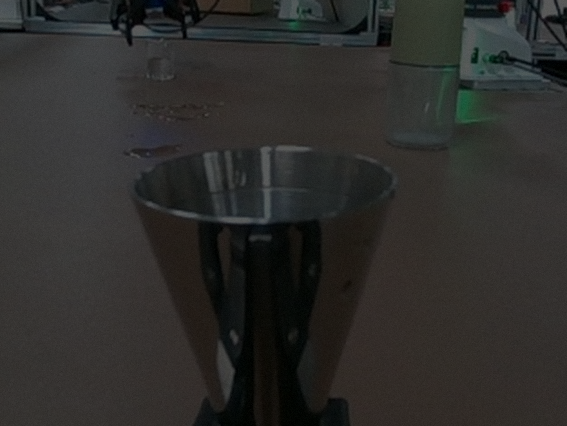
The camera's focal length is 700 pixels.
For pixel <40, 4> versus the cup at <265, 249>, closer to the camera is the cup at <265, 249>.
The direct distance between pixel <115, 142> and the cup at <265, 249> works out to 587 millimetres.
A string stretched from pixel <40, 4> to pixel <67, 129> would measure 1929 millimetres.
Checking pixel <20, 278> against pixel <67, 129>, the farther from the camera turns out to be pixel <67, 129>.
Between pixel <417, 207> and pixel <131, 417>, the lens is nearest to pixel <131, 417>.
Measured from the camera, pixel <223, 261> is 109 millimetres away.
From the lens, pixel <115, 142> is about 668 millimetres away.
